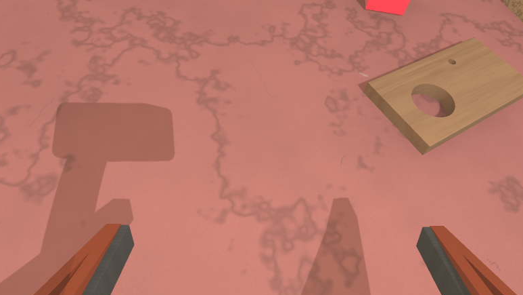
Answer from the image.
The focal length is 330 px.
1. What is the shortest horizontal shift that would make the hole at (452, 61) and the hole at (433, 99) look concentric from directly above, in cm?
3.7 centimeters
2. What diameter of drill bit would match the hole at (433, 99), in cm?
2.3 centimeters
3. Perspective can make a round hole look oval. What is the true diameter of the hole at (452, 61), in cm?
0.5 centimeters
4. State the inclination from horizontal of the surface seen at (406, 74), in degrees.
0 degrees
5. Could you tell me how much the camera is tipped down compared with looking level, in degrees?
56 degrees
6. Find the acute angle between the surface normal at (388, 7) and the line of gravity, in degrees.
90 degrees
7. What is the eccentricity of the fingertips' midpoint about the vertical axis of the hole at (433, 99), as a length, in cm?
12.1 centimeters
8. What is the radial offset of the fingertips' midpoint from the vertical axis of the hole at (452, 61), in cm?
15.7 centimeters
